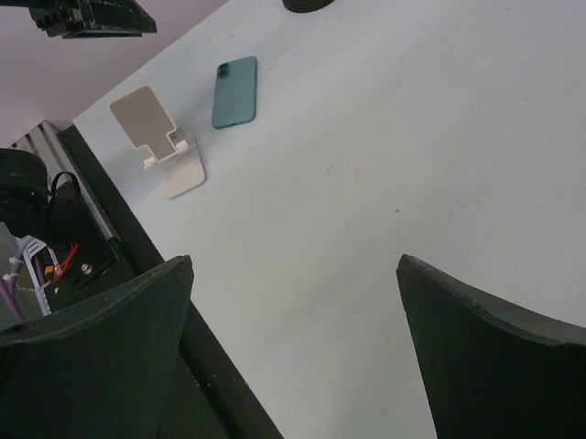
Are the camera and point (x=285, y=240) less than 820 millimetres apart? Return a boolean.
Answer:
True
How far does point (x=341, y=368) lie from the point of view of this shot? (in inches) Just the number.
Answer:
13.7
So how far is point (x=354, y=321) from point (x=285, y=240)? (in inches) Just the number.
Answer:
5.0
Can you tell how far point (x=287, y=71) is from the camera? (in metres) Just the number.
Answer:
0.573
